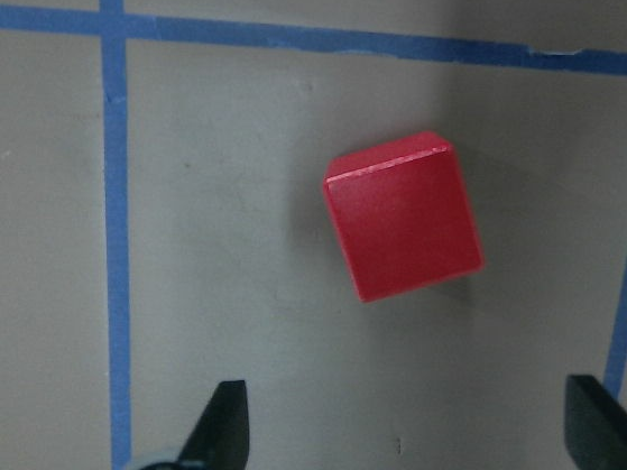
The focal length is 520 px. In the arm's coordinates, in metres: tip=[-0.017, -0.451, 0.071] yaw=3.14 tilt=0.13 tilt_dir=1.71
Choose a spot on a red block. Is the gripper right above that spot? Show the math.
Red block: at (395, 194)
Spot straight below the gripper: (386, 291)
Offset right in the image ≈ 0.000 m
Offset up in the image ≈ 0.056 m
Image right, in the arm's axes = (cos(yaw), sin(yaw)) = (cos(3.14), sin(3.14)) = (-1.000, 0.002)
Image up, in the arm's axes = (-sin(yaw), cos(yaw)) = (-0.002, -1.000)
Move = offset right × image right + offset up × image up = 0.000 × (-1.000, 0.002) + 0.056 × (-0.002, -1.000) = (0.000, -0.056) m
Target = tip + move = (-0.017, -0.451) + (0.000, -0.056) = (-0.017, -0.507) m
Length of the move = √(0.000² + (-0.056)²) = 0.056 m
Lined up (within 0.02 m)? 0.056 ≥ 0.02, so no
